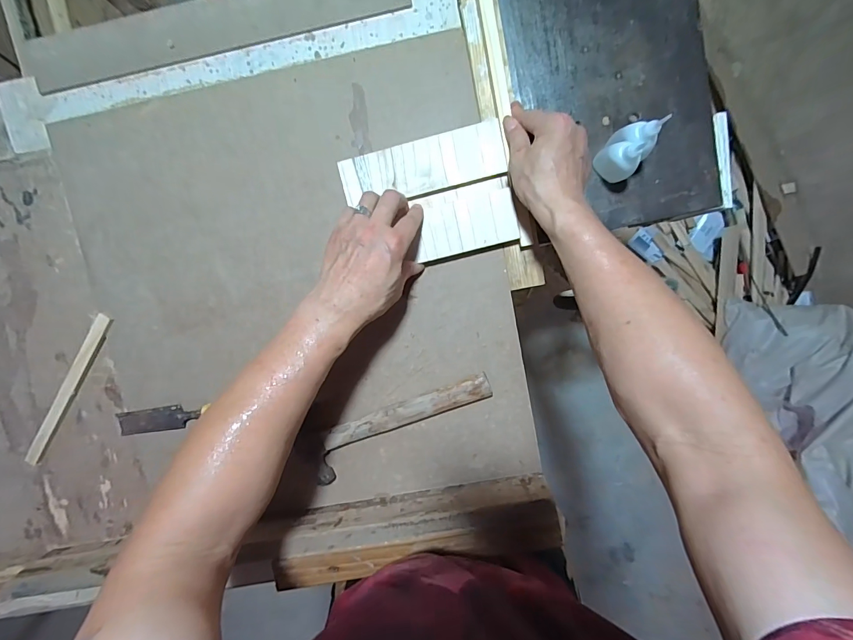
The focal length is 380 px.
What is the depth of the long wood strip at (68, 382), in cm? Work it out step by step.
Opposite edges: (107, 315), (30, 465)
Physical size ≈ 22.5 cm
Size in the image = √((107 - 30)² + (465 - 315)²) = 169 px
Depth = focal length · physical size / size in the image = 380 · 22.5 / 169 = 50.6 cm
